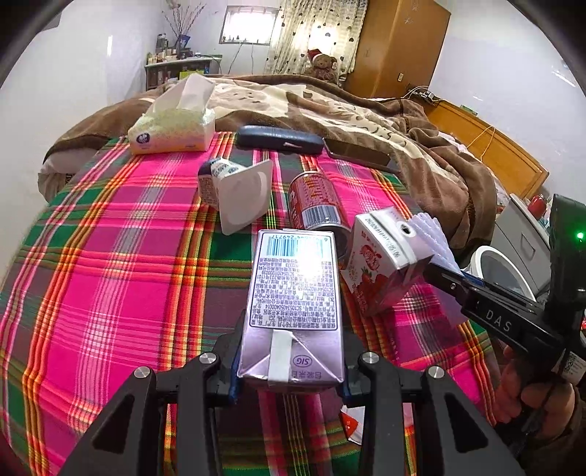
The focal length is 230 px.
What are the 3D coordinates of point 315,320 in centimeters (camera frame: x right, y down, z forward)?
(1.0, 2.4, 8.4)

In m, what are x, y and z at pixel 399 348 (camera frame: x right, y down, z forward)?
(0.088, 0.074, 0.158)

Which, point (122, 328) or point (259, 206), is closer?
point (122, 328)

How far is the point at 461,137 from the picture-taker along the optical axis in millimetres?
1083

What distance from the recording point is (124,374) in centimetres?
10.5

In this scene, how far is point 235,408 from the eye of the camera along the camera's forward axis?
0.370 ft

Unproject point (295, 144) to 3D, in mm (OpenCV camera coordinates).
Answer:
(8, -186, 340)

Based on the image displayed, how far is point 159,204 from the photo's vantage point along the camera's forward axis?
0.704 feet

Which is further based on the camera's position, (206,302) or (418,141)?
(418,141)

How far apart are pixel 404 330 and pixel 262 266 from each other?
14.5 cm

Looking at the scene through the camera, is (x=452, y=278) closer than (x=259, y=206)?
Yes

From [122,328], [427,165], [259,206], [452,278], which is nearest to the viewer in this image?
[122,328]

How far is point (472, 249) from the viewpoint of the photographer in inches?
31.72

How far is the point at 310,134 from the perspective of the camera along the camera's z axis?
35.9 cm

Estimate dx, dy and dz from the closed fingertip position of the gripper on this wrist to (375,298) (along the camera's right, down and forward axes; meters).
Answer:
(0.060, -0.006, 0.018)

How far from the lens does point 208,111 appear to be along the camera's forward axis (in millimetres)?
306

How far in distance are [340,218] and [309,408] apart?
139 millimetres

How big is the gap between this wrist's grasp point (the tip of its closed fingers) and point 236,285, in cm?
6.0

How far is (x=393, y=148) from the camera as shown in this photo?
2.018 ft

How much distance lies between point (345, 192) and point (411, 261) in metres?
0.194

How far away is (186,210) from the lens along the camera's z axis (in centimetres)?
21.5

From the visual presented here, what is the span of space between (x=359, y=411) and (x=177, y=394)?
0.380 ft

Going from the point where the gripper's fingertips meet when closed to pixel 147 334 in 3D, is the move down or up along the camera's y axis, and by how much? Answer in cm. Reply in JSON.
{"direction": "down", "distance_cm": 2.0}

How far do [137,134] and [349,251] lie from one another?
34.4 centimetres

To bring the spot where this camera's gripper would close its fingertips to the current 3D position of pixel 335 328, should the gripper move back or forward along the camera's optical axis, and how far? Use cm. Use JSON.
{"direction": "back", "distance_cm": 4.8}

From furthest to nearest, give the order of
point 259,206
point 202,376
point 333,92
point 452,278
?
point 333,92
point 259,206
point 452,278
point 202,376

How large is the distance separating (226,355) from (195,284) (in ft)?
0.328
